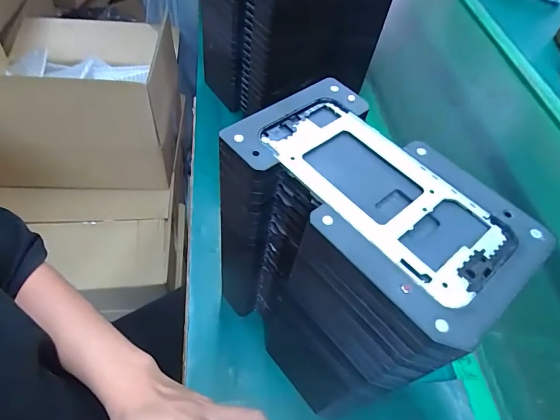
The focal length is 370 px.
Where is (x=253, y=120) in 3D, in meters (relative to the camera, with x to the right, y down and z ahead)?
(-0.019, -0.061, 0.254)

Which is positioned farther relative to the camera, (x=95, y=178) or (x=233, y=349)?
(x=95, y=178)

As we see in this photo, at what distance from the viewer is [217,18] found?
56.5cm

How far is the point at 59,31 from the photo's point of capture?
0.998 meters

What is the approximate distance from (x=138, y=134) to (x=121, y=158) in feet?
0.282

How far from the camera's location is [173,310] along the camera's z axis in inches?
25.05

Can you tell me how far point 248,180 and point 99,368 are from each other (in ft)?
0.770

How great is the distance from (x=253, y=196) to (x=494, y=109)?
4.625 ft

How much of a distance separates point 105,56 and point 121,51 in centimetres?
4.5

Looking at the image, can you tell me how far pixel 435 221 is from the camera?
0.764ft

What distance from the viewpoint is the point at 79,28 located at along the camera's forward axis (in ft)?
3.306

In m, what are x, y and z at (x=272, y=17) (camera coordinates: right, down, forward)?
(-0.011, -0.258, 0.500)

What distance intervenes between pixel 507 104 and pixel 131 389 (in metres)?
1.451

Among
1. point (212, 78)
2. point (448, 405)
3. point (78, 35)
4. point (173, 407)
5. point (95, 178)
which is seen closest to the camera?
point (173, 407)

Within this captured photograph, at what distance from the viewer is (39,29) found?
962mm

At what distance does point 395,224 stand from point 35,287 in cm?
36.9

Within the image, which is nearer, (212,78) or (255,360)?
(255,360)

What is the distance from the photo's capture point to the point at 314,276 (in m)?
0.242

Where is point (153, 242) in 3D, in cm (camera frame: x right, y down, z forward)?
(-29.7, 7.6, 85.3)

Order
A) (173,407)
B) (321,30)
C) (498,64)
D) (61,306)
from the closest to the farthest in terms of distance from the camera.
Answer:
(173,407), (61,306), (321,30), (498,64)

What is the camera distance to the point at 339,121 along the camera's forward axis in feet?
0.890

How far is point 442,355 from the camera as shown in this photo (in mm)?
192
